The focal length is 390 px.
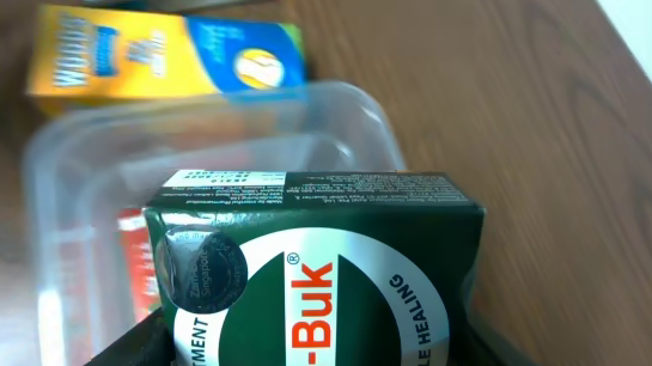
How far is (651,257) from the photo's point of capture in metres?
0.313

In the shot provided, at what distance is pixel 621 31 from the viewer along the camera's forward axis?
398 mm

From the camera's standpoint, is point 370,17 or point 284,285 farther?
point 370,17

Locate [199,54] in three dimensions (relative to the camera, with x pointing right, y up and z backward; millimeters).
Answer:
(-70, 71, -214)

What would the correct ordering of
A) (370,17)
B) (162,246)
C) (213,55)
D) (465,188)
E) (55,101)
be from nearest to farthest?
(162,246)
(55,101)
(213,55)
(465,188)
(370,17)

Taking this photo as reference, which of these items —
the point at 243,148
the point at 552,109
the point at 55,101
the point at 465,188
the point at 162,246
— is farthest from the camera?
the point at 552,109

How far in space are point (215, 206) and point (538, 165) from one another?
30.8cm

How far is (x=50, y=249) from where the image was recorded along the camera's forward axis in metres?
0.200

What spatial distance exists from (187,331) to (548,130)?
33.9cm

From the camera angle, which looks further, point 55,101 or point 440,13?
point 440,13

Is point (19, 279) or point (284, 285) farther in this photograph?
point (19, 279)

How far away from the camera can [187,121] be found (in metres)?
0.220

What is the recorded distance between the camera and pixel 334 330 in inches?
2.86

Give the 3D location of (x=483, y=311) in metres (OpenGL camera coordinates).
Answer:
(0.105, -0.085, -0.257)

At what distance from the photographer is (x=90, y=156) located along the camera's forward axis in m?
0.220

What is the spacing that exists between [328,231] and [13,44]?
265 mm

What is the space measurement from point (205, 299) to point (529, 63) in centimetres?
36.6

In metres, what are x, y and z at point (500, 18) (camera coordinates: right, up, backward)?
(0.159, 0.149, -0.358)

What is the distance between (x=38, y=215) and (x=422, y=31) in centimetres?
30.1

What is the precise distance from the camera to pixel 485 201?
286mm

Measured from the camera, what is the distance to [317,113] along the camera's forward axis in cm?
24.4

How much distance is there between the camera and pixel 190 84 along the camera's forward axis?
206 mm
